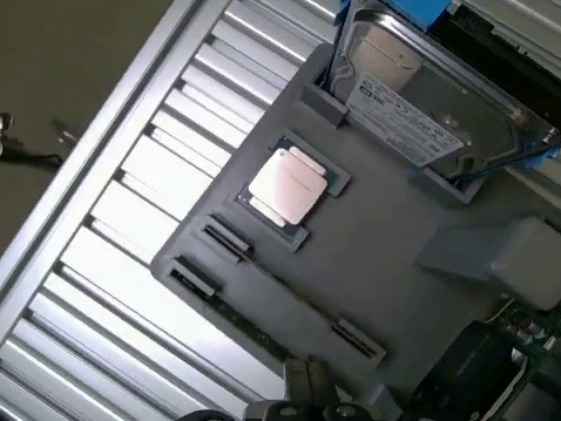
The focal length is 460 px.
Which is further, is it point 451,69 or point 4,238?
point 4,238

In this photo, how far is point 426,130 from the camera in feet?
0.787

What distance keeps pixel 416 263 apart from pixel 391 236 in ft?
0.079

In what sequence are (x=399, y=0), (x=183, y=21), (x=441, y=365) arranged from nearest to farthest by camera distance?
(x=399, y=0) → (x=441, y=365) → (x=183, y=21)

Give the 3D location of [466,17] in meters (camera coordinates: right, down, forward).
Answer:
(0.072, -0.075, 0.177)

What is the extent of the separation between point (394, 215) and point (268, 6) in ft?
0.587

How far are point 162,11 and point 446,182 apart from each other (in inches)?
45.80

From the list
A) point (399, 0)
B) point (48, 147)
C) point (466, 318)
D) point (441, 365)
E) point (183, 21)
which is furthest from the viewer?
point (48, 147)

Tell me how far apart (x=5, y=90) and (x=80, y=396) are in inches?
47.27

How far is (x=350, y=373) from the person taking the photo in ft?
1.029

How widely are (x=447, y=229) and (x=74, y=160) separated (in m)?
0.265

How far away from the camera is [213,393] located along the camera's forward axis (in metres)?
0.322

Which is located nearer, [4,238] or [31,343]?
[31,343]

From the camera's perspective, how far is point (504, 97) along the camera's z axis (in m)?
0.177

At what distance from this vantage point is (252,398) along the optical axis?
32.3 cm

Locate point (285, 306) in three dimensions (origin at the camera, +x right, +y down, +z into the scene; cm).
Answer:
(0.3, 6.6, 31.7)

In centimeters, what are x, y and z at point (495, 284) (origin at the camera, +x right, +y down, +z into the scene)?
(9.0, 3.1, 19.5)

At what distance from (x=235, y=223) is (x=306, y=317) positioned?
0.080m

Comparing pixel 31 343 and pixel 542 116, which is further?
pixel 31 343

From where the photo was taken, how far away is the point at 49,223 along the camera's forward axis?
334 mm

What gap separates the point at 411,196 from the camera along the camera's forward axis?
0.321 metres

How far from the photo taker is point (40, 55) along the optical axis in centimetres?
124.3

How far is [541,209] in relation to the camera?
1.060 ft
